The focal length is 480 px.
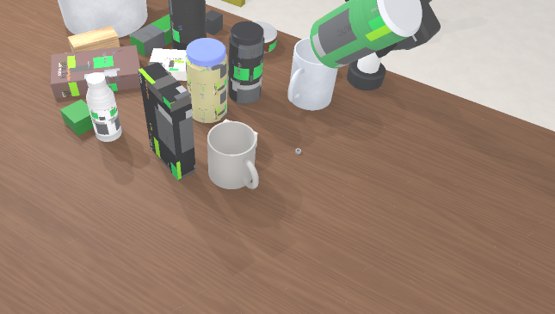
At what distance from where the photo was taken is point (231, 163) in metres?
0.768

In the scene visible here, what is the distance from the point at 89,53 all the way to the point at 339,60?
0.613 meters

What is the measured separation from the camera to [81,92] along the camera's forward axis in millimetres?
938

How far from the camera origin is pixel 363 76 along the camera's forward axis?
3.279ft

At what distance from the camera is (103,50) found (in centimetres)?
98.7

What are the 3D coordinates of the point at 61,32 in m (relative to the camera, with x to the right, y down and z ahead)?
(-0.495, -0.286, 1.082)

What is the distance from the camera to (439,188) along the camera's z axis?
2.809 feet

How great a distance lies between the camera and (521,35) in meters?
2.441

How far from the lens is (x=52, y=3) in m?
1.159

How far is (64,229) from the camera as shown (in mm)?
734

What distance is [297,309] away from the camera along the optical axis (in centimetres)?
68.2

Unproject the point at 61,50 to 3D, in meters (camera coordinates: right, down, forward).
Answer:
(-0.475, -0.235, 1.037)

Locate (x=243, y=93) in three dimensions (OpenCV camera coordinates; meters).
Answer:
(-0.067, -0.124, 0.937)

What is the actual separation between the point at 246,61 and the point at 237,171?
0.221 meters
